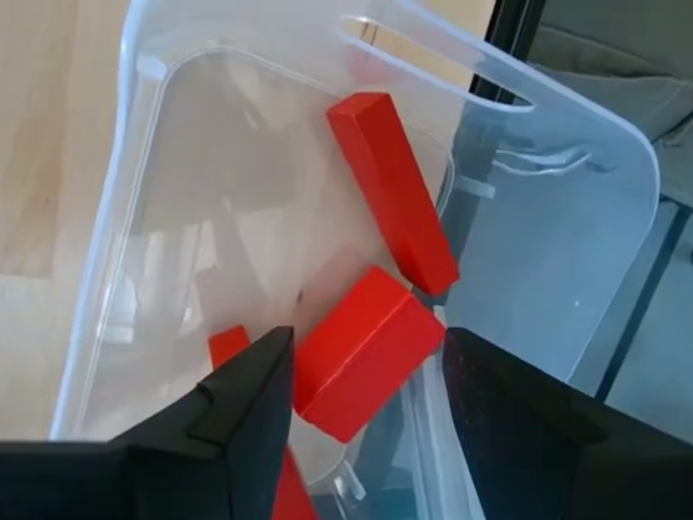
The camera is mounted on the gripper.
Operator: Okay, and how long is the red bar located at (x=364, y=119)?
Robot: about 7.8cm
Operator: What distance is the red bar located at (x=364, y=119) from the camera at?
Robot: about 15.0cm
